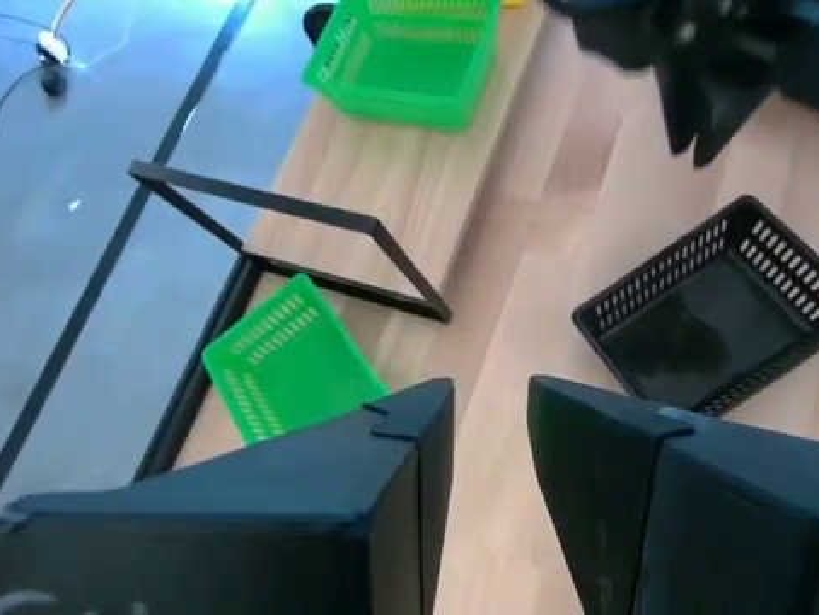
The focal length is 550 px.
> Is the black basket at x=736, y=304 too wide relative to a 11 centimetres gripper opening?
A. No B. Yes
B
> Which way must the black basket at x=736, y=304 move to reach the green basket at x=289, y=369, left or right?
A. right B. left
B
